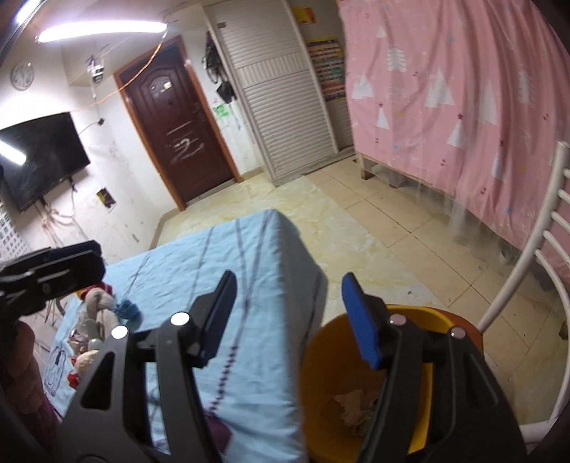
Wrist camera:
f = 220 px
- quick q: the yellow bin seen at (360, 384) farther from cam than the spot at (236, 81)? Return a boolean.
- False
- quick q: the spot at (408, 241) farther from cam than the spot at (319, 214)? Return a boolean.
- False
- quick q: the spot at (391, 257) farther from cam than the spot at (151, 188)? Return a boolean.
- False
